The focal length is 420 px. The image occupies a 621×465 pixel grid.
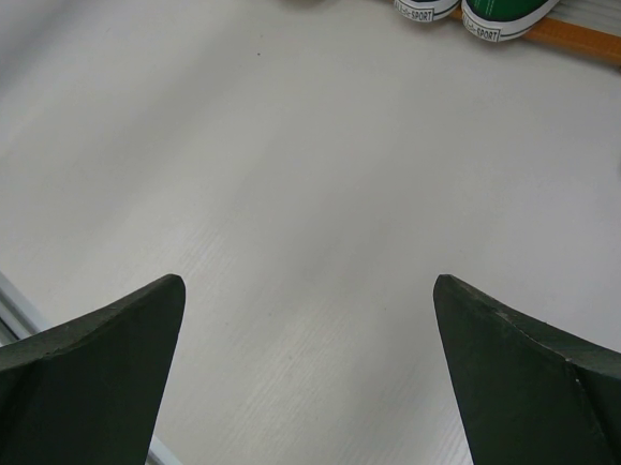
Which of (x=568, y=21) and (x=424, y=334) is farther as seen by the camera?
(x=568, y=21)

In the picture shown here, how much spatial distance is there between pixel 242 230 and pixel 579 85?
0.320 metres

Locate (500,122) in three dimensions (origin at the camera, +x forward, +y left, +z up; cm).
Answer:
(35.9, -16.5, 9.6)

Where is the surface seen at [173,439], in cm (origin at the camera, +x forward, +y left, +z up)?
(32.8, 10.7, -16.2)

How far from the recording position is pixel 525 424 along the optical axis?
8.6 centimetres

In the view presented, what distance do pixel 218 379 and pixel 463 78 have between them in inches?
13.36

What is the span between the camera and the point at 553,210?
0.326 m

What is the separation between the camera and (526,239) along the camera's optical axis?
323mm

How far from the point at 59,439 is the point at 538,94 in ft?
1.337

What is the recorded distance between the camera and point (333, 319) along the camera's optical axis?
33.4cm

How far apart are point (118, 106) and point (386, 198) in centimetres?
30.8

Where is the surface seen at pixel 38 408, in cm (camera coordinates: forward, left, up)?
(7.2, 4.7, -3.0)

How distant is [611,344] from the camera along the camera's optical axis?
11.37 inches

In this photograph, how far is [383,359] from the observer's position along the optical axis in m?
0.316

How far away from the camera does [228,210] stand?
1.262 feet

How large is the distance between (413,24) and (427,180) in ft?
0.565

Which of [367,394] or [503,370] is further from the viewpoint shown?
[367,394]

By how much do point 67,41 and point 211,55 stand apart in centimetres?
19.8

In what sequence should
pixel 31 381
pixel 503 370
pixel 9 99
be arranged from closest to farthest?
pixel 31 381 < pixel 503 370 < pixel 9 99

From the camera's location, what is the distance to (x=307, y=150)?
38.9 cm

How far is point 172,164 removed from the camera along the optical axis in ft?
1.358

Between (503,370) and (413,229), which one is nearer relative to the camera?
(503,370)

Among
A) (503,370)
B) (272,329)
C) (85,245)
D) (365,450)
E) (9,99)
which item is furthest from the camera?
(9,99)
